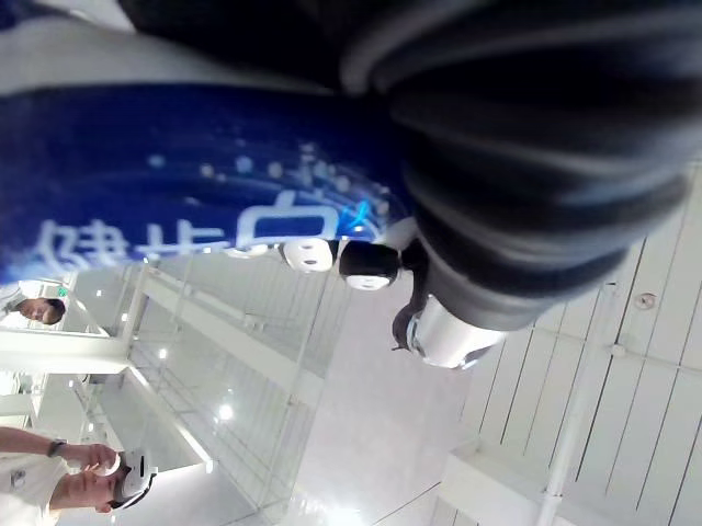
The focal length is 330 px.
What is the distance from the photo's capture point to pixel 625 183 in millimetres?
57

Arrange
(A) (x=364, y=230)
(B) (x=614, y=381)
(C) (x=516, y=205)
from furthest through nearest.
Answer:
(B) (x=614, y=381) > (A) (x=364, y=230) > (C) (x=516, y=205)

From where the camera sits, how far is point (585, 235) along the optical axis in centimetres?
6.4

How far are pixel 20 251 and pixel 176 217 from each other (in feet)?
0.088

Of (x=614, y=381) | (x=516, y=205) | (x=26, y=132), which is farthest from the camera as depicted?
(x=614, y=381)

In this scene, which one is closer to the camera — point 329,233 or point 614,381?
point 329,233

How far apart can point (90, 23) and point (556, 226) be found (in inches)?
3.34

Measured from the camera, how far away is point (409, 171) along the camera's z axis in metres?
0.076

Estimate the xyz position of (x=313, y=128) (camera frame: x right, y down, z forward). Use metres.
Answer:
(-0.010, -0.032, 0.074)

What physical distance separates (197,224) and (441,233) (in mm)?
58

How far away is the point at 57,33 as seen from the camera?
4.7 centimetres

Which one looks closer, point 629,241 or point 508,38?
point 508,38

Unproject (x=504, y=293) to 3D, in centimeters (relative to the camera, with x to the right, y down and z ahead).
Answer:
(3.4, 0.5, 7.8)

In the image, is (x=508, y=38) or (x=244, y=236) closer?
(x=508, y=38)

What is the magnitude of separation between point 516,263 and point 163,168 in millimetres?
71

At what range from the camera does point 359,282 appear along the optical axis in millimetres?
144

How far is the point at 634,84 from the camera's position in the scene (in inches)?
1.83

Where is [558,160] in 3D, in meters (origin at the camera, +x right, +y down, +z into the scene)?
(0.033, -0.019, 0.055)

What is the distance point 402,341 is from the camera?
213 millimetres

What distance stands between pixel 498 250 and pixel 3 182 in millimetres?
83

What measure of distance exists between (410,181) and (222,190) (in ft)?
0.142

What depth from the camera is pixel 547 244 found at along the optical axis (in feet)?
0.217

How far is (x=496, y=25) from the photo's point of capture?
0.045m
